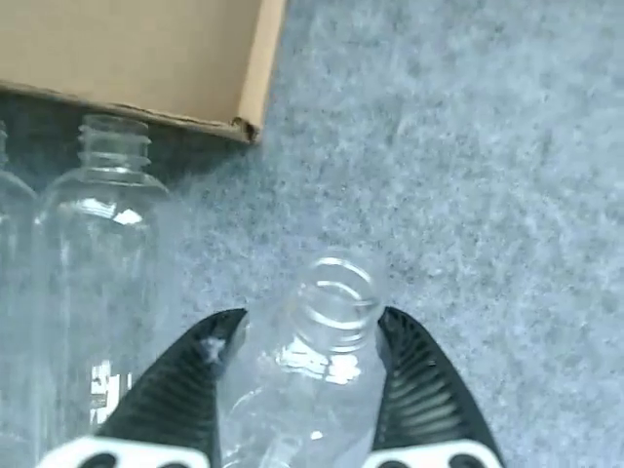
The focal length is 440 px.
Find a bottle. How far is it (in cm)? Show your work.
Position in the image: (100, 268)
Edges: (37, 286), (162, 286)
Span in pixels = 162 − 37 = 125 px
Physical span ≈ 4.2 cm
Distance from the camera = focal length × physical span / span in pixels = 440 × 4.2 / 125 = 14.8 cm
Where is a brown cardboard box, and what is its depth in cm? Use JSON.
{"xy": [182, 62], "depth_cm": 14.8}
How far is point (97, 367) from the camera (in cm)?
15.6
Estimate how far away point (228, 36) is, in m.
0.149
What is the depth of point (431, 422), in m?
0.082
